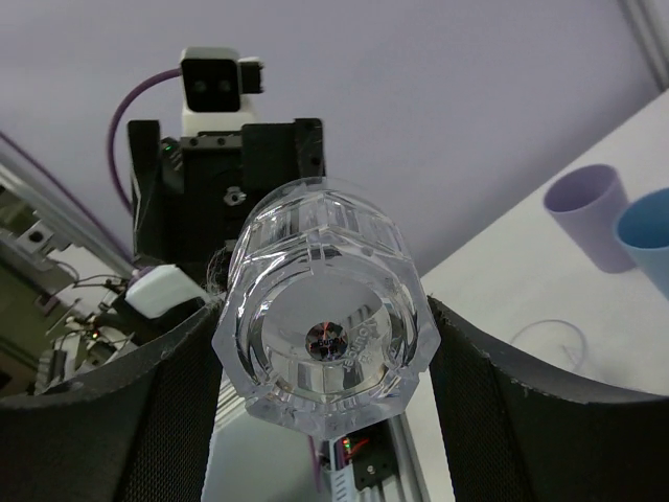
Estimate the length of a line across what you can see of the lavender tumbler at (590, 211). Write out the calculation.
True size ≈ 14.2 cm
Endpoints: (574, 170), (613, 272)
Size in the image = sqrt((613 - 574)^2 + (272 - 170)^2) = 109 px
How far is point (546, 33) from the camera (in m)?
0.713
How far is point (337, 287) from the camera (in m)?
0.112
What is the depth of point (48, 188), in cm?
76.1
